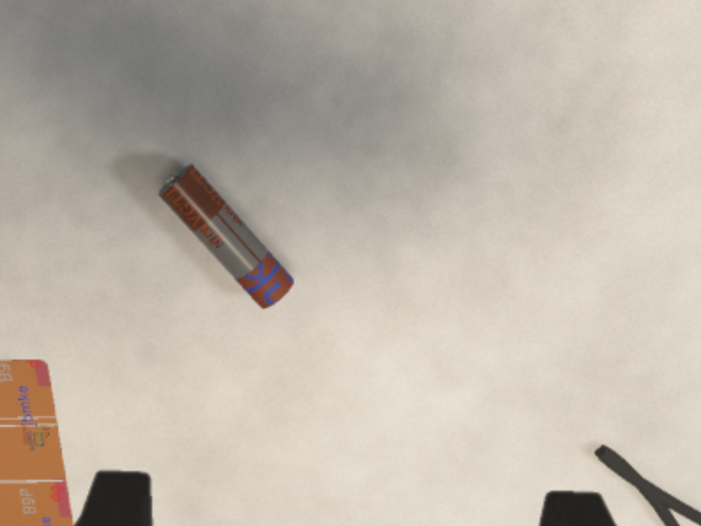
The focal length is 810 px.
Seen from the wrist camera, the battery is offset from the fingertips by 30 mm to the left.
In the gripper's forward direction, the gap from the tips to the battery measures 139 mm.
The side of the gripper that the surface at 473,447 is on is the right.
